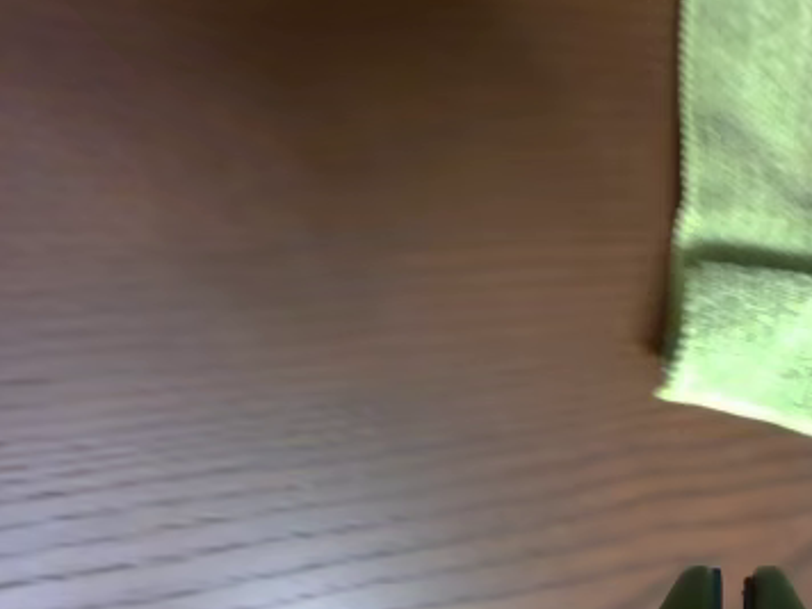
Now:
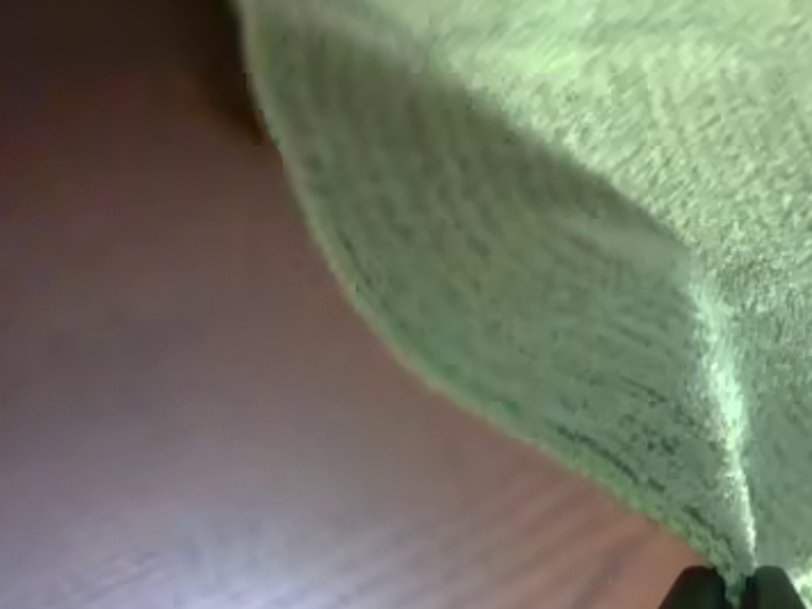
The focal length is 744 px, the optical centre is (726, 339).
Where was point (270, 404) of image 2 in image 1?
[440, 308]
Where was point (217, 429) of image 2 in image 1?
[395, 315]
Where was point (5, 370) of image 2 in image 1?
[271, 217]
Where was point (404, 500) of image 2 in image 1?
[518, 431]
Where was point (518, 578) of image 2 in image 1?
[593, 542]
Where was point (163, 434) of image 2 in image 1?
[356, 304]
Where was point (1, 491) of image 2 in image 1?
[236, 309]
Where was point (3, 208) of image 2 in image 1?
[312, 97]
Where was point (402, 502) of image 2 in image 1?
[516, 432]
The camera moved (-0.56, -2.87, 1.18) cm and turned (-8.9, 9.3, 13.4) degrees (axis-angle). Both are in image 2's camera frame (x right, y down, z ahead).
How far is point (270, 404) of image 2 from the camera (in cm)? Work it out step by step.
Same point in image 1: (440, 308)
Lens distortion: small
With the camera's turn undone = (440, 308) rotated by (8.9, -9.3, -13.4) degrees = (274, 273)
Disparity in y = 273 − 404 = -131 px
Pixels from centre = 273 − 339 = -66 px
Depth = (focal length × move down − pixels from centre × move ahead) / disparity = (744 × (-2.87) − (-66) × 1.18) / (-131) = (-2135.28 − (-77.88)) / (-131) = -2057.4 / (-131) = 15.7 cm
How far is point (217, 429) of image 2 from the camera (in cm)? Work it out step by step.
Same point in image 1: (395, 315)
Lens distortion: small
With the camera's turn undone = (395, 315) rotated by (8.9, -9.3, -13.4) degrees = (224, 292)
Disparity in y = 292 − 429 = -137 px
Pixels from centre = 292 − 339 = -47 px
Depth = (focal length × move down − pixels from centre × move ahead) / disparity = (744 × (-2.87) − (-47) × 1.18) / (-137) = (-2135.28 − (-55.46)) / (-137) = -2079.82 / (-137) = 15.2 cm
